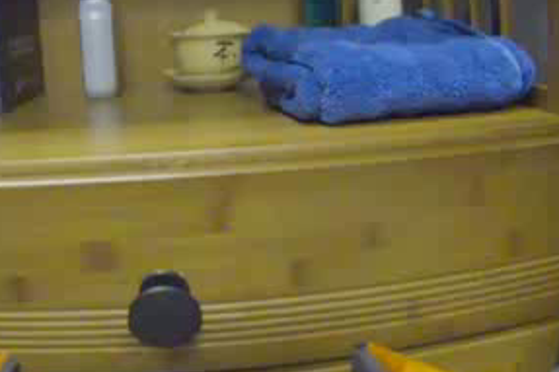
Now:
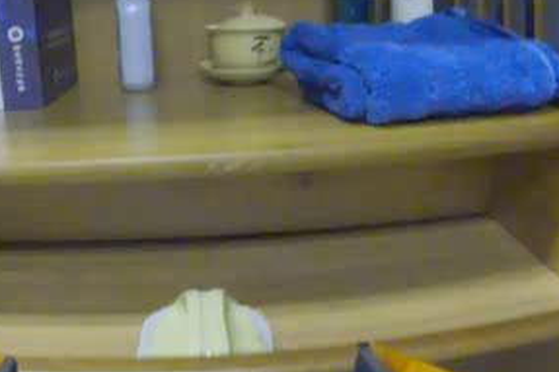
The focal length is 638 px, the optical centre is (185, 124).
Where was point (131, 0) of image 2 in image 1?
[94, 8]
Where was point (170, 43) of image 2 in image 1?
[134, 50]
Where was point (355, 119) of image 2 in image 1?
[309, 119]
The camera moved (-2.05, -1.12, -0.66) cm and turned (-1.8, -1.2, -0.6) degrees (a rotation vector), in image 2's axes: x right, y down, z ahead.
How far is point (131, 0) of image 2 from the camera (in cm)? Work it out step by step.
In image 1: (94, 8)
Lens distortion: too large to triangulate
Depth by eye ≈ 58.0 cm
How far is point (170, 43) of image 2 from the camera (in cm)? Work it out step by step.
In image 1: (134, 50)
Lens distortion: too large to triangulate
Depth by eye ≈ 69.2 cm
